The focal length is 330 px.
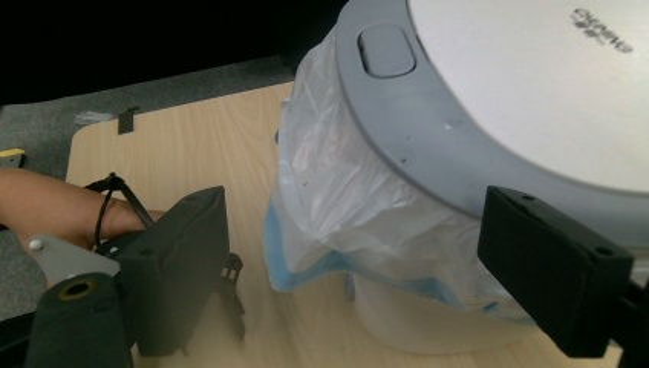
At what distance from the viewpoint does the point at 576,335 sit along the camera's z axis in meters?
0.07

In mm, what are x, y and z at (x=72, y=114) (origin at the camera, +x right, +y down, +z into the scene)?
(-1088, -300, 1430)

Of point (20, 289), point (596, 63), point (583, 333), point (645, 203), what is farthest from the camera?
point (20, 289)

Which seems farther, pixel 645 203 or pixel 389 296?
pixel 389 296

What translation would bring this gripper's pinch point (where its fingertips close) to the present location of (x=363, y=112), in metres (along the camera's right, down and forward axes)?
(0.006, -0.034, 0.015)

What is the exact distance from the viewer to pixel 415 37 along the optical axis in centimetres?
14.8

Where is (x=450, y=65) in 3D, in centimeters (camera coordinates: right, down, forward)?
(5.1, -4.8, 13.4)

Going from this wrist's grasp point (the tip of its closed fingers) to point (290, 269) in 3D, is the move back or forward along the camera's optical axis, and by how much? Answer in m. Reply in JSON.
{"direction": "forward", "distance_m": 0.032}

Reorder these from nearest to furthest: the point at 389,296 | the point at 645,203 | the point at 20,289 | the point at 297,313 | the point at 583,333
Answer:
the point at 583,333, the point at 645,203, the point at 389,296, the point at 297,313, the point at 20,289

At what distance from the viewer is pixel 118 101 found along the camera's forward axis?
4.856 ft

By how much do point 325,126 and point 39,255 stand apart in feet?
0.59

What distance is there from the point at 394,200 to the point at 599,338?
0.212 ft

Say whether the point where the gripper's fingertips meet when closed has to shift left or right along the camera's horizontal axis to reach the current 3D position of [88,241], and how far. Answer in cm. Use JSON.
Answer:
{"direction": "left", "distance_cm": 19.2}

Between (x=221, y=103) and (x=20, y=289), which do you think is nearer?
(x=221, y=103)

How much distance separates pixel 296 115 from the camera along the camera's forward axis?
6.87 inches

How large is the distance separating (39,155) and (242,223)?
1.39 m

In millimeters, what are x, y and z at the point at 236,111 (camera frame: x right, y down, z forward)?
(-131, -108, 499)

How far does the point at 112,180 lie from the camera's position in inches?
11.02

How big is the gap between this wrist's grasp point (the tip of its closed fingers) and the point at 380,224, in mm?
18

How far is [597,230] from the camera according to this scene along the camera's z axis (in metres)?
0.10

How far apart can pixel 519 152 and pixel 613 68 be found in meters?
0.07

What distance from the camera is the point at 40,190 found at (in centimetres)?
26.7

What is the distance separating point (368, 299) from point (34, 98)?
176.8 cm

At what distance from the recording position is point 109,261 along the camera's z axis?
0.676ft

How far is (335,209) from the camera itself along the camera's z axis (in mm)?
130

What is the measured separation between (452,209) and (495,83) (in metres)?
0.06

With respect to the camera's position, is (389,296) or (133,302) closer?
(133,302)
